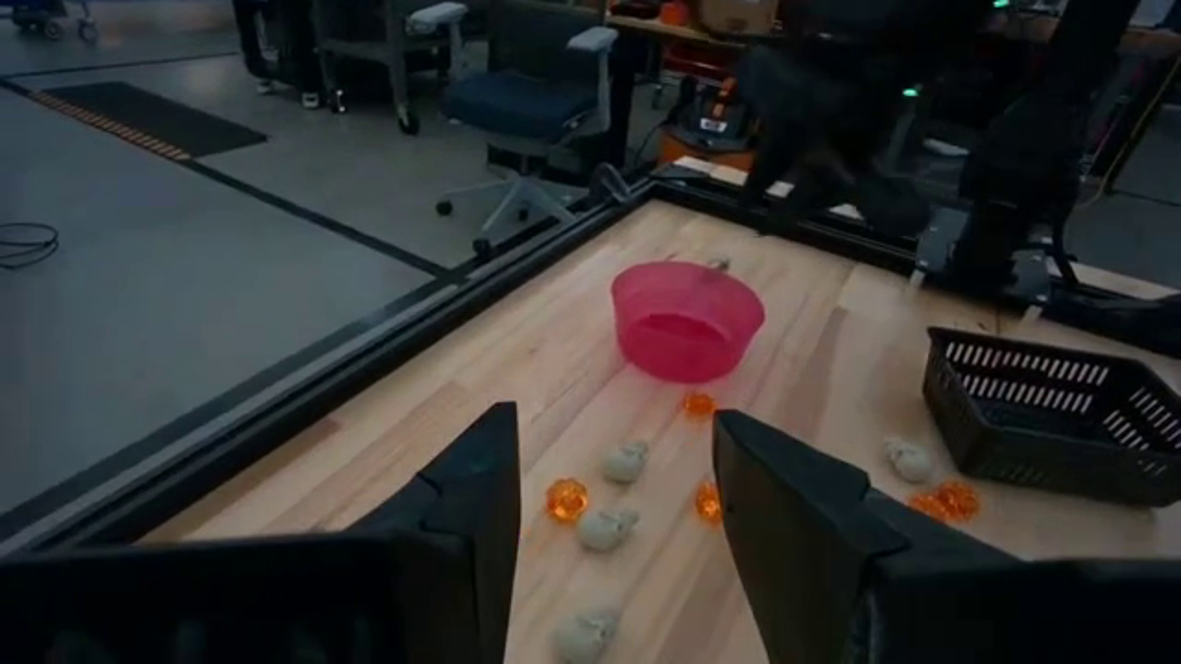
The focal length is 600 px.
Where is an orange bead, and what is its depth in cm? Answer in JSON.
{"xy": [567, 498], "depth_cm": 33.7}
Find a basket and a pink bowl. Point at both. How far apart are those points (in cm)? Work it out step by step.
Basket: pixel (1056, 415), depth ≈ 45.2 cm
Pink bowl: pixel (691, 314), depth ≈ 51.1 cm
Difference across the image ≈ 28.2 cm
Depth difference = 51.1 - 45.2 = 5.9 cm
Straight-line distance = √(difference across the image² + depth difference²) = √(28.2² + 5.9²) = 28.8 cm
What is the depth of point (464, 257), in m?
2.275
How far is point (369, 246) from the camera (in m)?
2.279
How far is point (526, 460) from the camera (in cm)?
36.9
